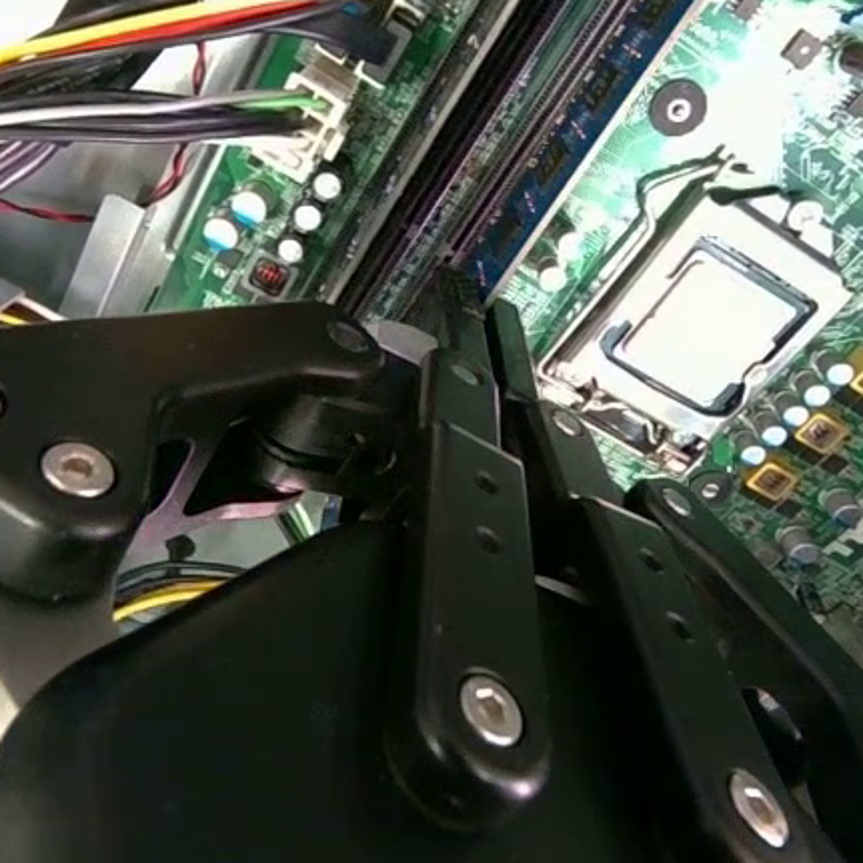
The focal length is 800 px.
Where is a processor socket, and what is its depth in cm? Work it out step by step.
Location: (719, 293)
Endpoints: (624, 441), (781, 197)
Apparent span = sqrt((781 - 624)**2 + (441 - 197)**2) = 290 px
Real span ~ 7.1 cm
Distance = focal length * real span / apparent span = 800 * 7.1 / 290 = 19.6 cm
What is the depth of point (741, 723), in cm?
7.6
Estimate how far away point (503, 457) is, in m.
0.104
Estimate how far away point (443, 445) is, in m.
0.099
